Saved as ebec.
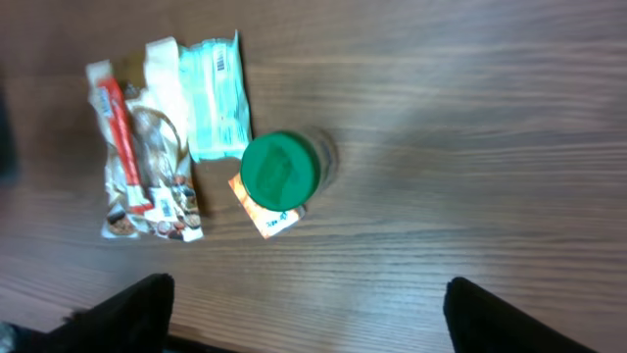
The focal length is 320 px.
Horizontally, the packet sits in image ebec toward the left.
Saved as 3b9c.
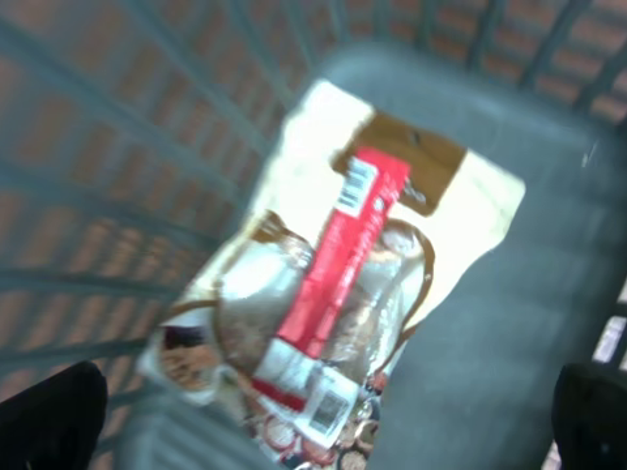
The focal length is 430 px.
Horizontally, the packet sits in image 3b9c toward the right.
